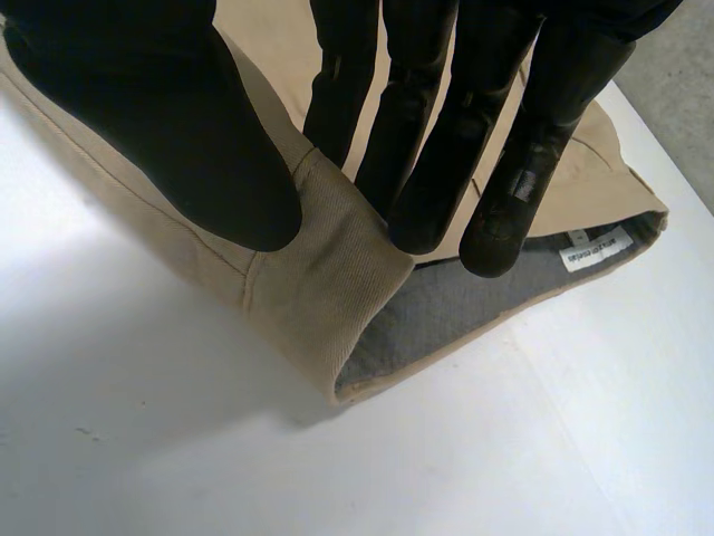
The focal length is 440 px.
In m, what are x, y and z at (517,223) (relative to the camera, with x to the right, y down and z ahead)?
(0.042, -0.010, 0.112)

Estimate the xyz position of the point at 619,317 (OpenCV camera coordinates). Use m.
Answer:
(0.193, 0.039, 0.315)

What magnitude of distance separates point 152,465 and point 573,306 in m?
0.26

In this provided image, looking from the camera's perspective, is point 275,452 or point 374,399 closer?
point 275,452

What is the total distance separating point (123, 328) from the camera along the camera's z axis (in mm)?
142

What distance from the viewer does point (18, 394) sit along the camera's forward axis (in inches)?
4.82

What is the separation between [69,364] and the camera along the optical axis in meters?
0.13

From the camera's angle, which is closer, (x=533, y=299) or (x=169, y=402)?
(x=169, y=402)

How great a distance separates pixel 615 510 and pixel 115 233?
0.27 metres

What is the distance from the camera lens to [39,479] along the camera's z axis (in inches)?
4.62

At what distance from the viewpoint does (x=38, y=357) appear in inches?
5.04

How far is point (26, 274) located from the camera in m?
0.14

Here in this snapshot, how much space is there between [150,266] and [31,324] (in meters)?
0.04

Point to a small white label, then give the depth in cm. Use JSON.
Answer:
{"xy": [597, 248], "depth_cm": 32.0}

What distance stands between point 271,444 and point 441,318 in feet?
0.34

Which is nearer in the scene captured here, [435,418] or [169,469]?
[169,469]

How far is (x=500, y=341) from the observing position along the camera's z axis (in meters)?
0.24

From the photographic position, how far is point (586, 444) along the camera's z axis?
0.772 ft
